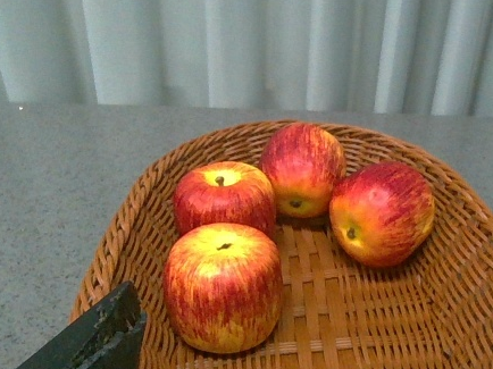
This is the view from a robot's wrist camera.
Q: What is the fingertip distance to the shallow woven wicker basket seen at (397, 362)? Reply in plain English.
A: Around 0.180 metres to the shallow woven wicker basket.
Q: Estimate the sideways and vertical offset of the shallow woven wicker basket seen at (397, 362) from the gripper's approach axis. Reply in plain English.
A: It's 0.058 metres right and 0.142 metres down in the gripper's frame.
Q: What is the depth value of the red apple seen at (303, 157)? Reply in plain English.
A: Roughly 0.342 metres.
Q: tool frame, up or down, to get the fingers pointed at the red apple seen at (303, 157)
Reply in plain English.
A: In gripper coordinates, pointing straight at the red apple seen at (303, 157) requires the gripper to move down.
